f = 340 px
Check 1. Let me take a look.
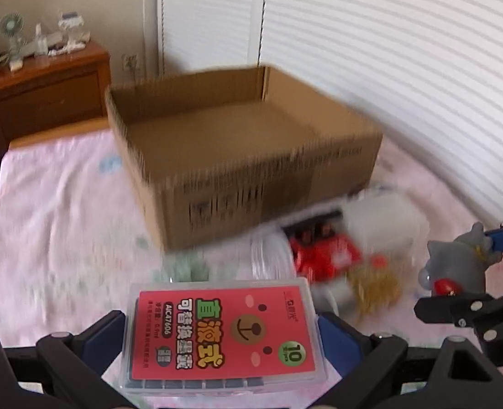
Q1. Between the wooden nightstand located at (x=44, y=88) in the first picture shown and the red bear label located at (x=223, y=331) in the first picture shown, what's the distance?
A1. The 3D distance between the wooden nightstand located at (x=44, y=88) in the first picture shown and the red bear label located at (x=223, y=331) in the first picture shown comes to 1141 millimetres.

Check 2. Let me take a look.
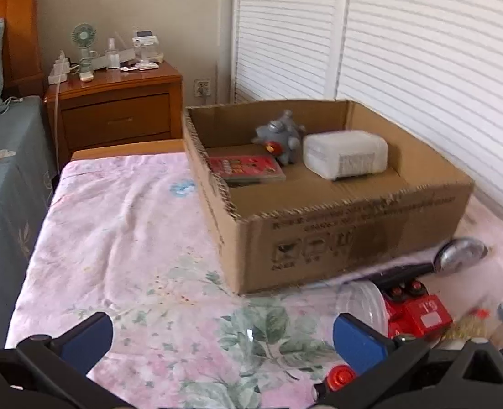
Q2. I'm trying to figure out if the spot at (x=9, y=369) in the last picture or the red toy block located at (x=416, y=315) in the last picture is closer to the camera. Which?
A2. For the spot at (x=9, y=369) in the last picture versus the red toy block located at (x=416, y=315) in the last picture, closer to the camera is the spot at (x=9, y=369) in the last picture.

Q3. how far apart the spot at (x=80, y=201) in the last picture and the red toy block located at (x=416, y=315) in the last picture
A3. Measured in 3D, the distance from the spot at (x=80, y=201) in the last picture to the red toy block located at (x=416, y=315) in the last picture is 353 millimetres.

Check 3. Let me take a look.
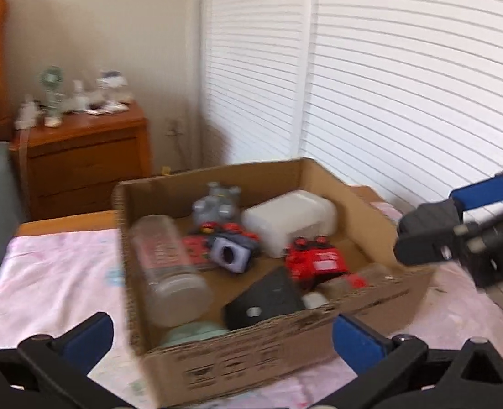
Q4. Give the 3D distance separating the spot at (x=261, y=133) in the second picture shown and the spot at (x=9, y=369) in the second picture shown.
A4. The distance separating the spot at (x=261, y=133) in the second picture shown and the spot at (x=9, y=369) in the second picture shown is roughly 371 millimetres.

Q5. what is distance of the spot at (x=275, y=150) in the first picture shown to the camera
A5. The scene depth at the spot at (x=275, y=150) in the first picture shown is 405 millimetres.

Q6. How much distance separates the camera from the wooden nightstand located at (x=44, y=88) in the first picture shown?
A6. The distance from the camera to the wooden nightstand located at (x=44, y=88) in the first picture shown comes out to 938 millimetres.

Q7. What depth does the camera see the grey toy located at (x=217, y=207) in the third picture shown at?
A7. The photo places the grey toy located at (x=217, y=207) in the third picture shown at a depth of 371 millimetres.

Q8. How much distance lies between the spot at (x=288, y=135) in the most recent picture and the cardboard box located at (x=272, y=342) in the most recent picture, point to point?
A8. The cardboard box located at (x=272, y=342) in the most recent picture lies at a distance from the spot at (x=288, y=135) in the most recent picture of about 811 millimetres.

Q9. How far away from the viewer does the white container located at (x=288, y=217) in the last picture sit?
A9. The white container located at (x=288, y=217) in the last picture appears at a camera distance of 350 millimetres.

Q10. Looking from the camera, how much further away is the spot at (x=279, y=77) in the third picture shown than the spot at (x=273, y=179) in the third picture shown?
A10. The spot at (x=279, y=77) in the third picture shown sits deeper in the scene than the spot at (x=273, y=179) in the third picture shown, by 480 millimetres.

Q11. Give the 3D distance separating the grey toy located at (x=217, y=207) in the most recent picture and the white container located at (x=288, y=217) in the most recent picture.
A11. distance from the grey toy located at (x=217, y=207) in the most recent picture to the white container located at (x=288, y=217) in the most recent picture is roughly 79 millimetres

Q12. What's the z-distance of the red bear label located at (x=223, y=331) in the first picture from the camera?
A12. Relative to the camera, the red bear label located at (x=223, y=331) in the first picture sits at a depth of 135 millimetres.

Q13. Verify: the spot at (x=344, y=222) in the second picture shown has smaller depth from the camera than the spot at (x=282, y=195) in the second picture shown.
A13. Yes

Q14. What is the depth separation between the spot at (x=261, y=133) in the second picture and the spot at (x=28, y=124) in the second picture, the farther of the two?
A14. The camera's distance to the spot at (x=28, y=124) in the second picture is greater than its distance to the spot at (x=261, y=133) in the second picture by 394 millimetres.

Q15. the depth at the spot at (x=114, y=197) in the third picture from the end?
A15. The distance from the camera to the spot at (x=114, y=197) in the third picture from the end comes out to 347 millimetres.

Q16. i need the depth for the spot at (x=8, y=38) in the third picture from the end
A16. The scene depth at the spot at (x=8, y=38) in the third picture from the end is 927 millimetres.

